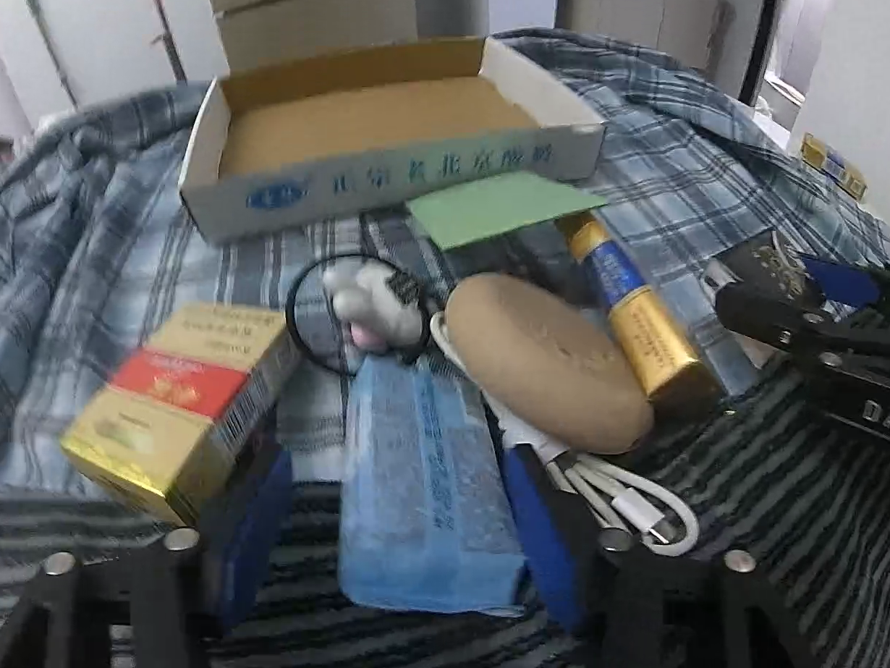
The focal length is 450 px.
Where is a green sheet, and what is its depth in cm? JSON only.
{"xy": [498, 206], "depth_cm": 18.2}
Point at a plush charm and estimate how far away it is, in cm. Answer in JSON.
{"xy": [367, 312], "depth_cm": 15.9}
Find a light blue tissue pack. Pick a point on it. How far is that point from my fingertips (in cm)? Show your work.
Where the fingertips would meet: at (395, 453), depth ≈ 13.1 cm
Light blue tissue pack: at (425, 486), depth ≈ 10.3 cm
Forward = object depth - fingertip depth = 10.3 - 13.1 = -2.8 cm
Right of the fingertips ≈ 0.7 cm
Down from the fingertips ≈ 0.1 cm
Distance = √(forward² + right² + down²) = √((-2.8)² + 0.7² + 0.1²) = 2.9 cm
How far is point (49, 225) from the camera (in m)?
0.228
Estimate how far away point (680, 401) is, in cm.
12.5
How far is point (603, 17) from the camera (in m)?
1.079
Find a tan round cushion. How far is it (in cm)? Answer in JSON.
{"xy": [541, 362], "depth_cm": 11.2}
